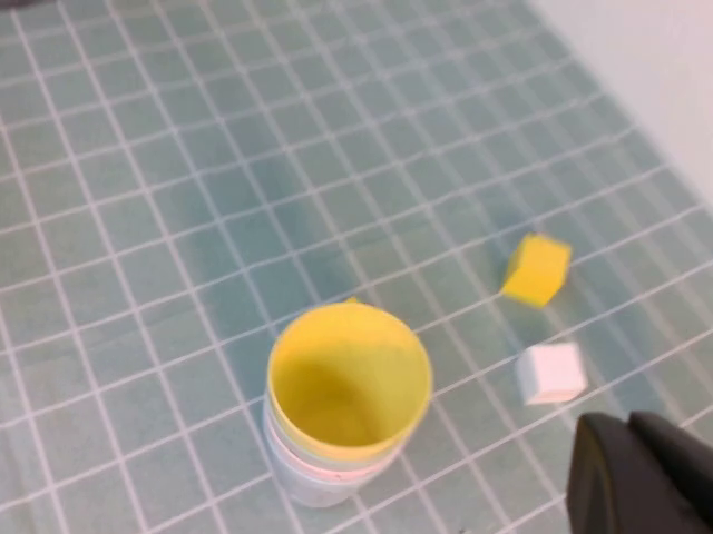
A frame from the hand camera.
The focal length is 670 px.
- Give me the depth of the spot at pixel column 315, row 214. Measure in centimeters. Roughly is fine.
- ~51 cm
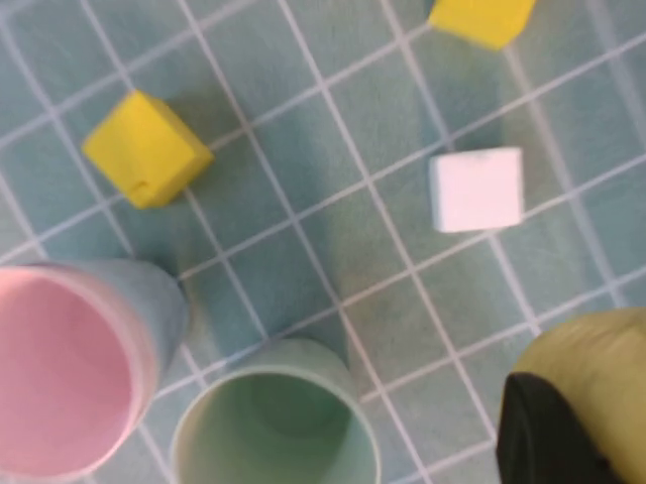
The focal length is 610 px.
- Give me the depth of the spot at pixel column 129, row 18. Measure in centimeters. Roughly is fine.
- ~28 cm
